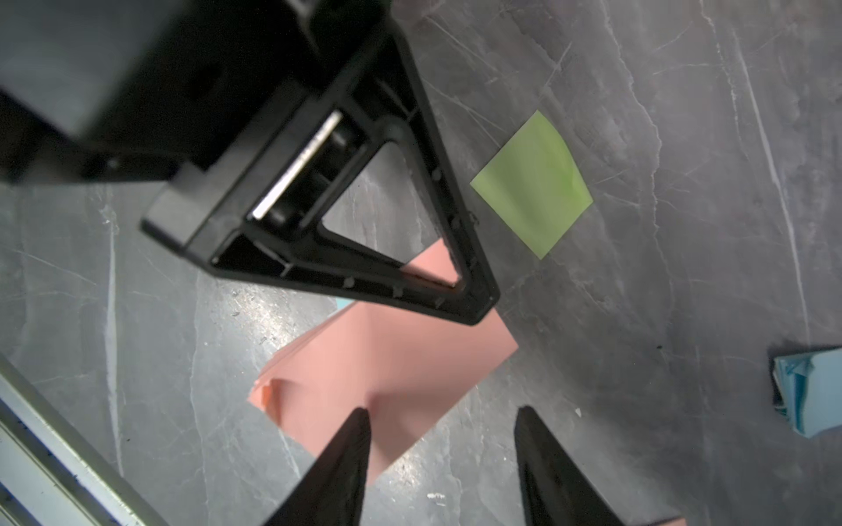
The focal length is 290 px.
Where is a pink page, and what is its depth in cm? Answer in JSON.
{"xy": [396, 362], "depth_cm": 10.0}
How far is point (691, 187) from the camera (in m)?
0.227
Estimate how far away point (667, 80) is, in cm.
23.0
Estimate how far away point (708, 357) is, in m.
0.220
